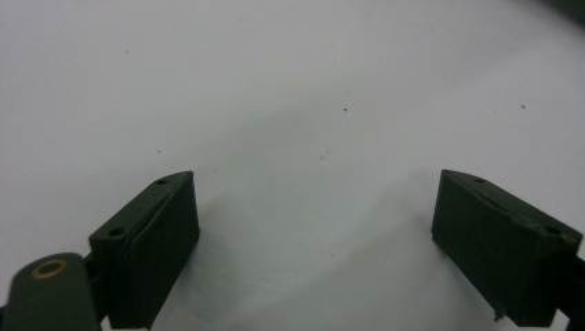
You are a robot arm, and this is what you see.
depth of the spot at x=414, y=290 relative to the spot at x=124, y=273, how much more 0.037 meters
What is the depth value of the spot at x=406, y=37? 0.157 meters
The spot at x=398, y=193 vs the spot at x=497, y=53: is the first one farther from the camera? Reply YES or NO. NO
